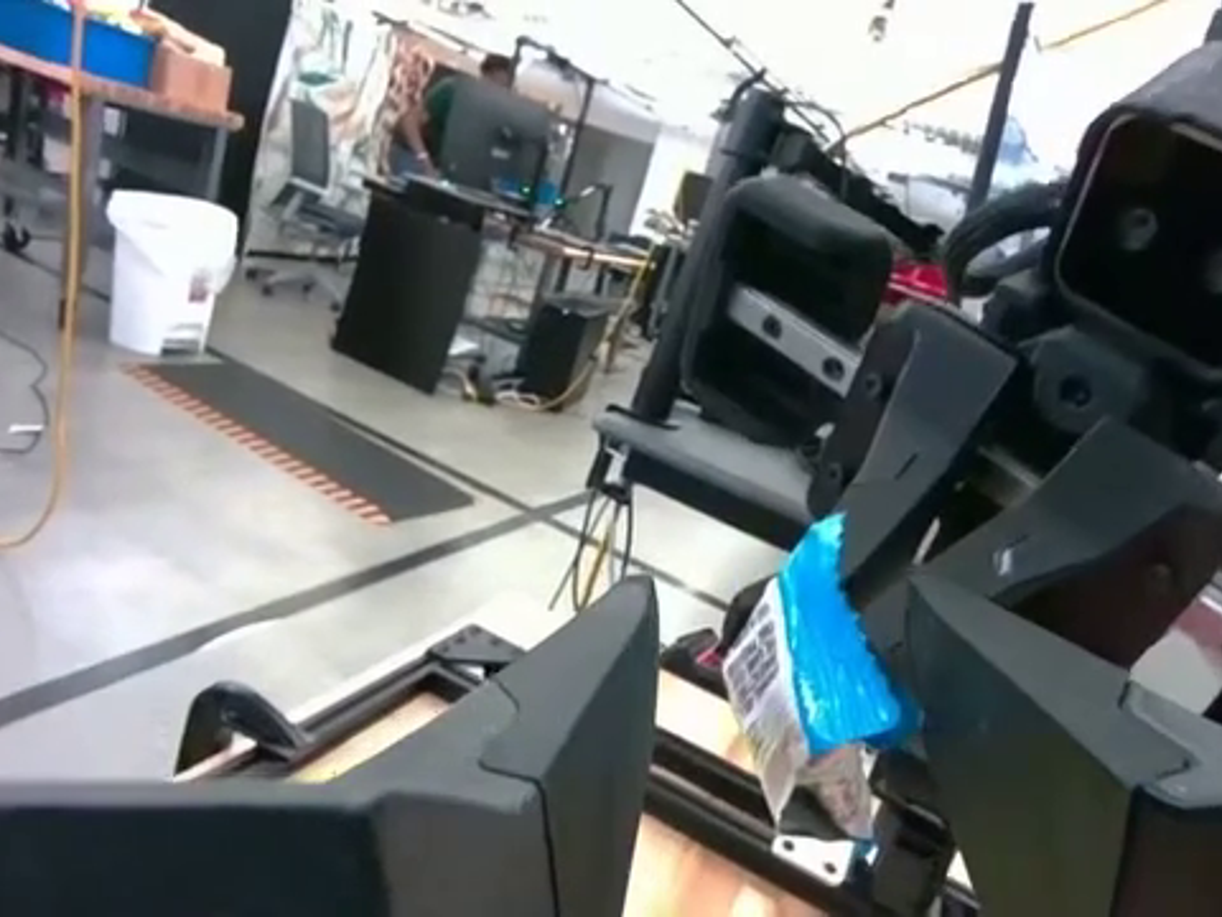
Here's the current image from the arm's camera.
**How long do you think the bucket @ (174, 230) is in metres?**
0.64 metres

